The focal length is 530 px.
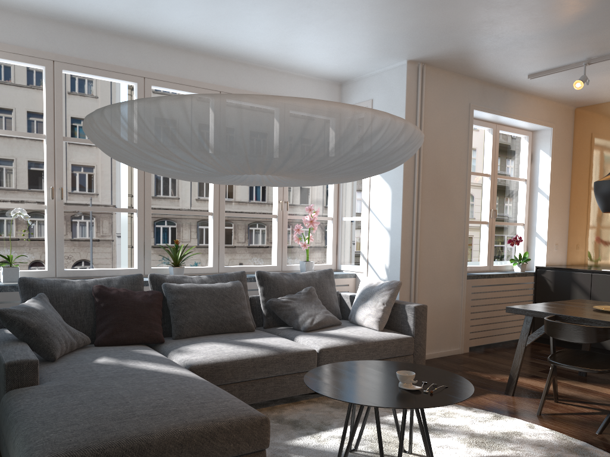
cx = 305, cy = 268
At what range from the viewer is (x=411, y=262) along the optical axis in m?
4.96

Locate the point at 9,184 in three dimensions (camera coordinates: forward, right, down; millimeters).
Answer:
(52519, -29427, -8374)

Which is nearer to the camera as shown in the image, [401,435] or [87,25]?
[401,435]

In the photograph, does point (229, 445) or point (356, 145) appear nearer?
point (356, 145)

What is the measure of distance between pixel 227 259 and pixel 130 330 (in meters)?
50.5

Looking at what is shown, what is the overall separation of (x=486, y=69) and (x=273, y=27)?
215cm

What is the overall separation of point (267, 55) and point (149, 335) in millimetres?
2702

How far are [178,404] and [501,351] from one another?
4.20 meters

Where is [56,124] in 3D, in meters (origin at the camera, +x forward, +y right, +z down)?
(4.02, -1.89, -1.10)

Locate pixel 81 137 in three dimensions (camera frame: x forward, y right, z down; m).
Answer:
(53.71, -22.80, -13.30)

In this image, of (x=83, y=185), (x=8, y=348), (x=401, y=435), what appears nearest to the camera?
(x=401, y=435)

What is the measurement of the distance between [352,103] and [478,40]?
147 centimetres

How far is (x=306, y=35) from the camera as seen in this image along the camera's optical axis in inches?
166

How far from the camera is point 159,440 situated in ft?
6.72

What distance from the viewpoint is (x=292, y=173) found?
6.94 feet

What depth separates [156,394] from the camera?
2459 millimetres

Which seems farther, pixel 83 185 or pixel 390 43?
pixel 83 185

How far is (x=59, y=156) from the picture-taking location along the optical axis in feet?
13.3

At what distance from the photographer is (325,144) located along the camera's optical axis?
6.03 ft

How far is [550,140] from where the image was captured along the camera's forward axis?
6.13m

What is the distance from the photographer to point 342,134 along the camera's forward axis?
1.81 metres

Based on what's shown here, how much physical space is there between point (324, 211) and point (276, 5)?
166 feet

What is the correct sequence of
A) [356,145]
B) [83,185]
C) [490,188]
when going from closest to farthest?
[356,145] < [490,188] < [83,185]
